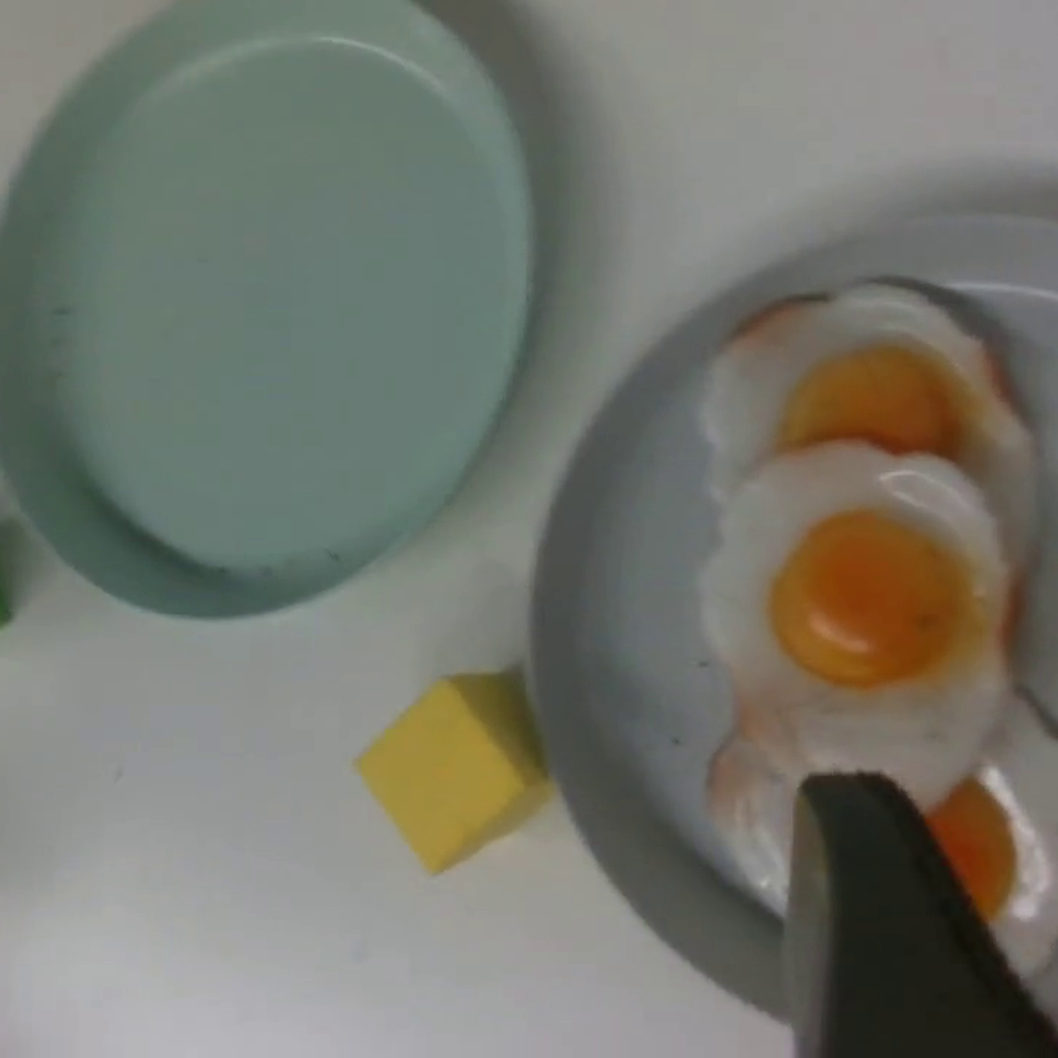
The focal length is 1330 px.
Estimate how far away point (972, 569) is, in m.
0.295
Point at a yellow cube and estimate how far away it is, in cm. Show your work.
Position in the image: (454, 773)
Endpoints: (386, 810), (531, 721)
Size in pixels = √((531 - 386)² + (810 - 721)²) = 170 px
Real size ≈ 4.3 cm
Distance = focal length · real size / size in pixels = 1330 · 4.3 / 170 = 33.6 cm
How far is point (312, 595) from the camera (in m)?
0.367
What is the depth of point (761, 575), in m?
0.320
